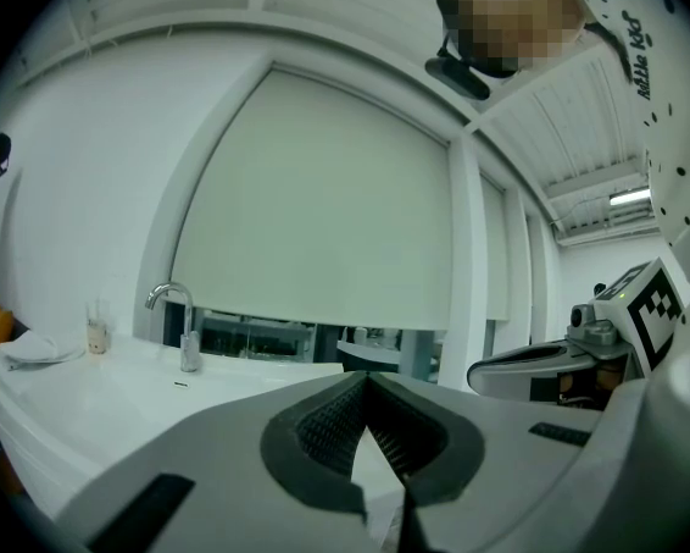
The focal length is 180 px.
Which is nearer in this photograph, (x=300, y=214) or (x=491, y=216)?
(x=300, y=214)

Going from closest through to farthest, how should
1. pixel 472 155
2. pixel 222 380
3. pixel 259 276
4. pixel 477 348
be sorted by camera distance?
1. pixel 222 380
2. pixel 259 276
3. pixel 477 348
4. pixel 472 155

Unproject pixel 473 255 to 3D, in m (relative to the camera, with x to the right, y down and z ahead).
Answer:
(0.802, -0.136, 0.992)

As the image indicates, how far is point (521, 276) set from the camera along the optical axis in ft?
4.372

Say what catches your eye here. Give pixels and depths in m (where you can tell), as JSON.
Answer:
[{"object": "faucet", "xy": [189, 353]}, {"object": "white counter", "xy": [95, 394]}, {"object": "pale roller blind", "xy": [326, 203], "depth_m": 0.866}]

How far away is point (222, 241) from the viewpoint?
70.3 centimetres

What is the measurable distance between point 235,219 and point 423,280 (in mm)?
1009

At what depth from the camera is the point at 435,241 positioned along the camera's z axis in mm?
1077

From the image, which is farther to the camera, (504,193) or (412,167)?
(504,193)

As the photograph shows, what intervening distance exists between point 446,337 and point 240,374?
1.117m

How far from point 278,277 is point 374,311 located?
480 millimetres

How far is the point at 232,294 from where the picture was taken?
2.292 feet

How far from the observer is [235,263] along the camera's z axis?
0.715 m

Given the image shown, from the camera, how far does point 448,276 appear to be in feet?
3.564

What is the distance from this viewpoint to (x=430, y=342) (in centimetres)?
132.9

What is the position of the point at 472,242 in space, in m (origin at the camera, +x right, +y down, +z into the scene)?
(0.804, -0.224, 1.003)

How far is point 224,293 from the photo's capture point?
69.0cm

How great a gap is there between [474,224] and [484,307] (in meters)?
0.559
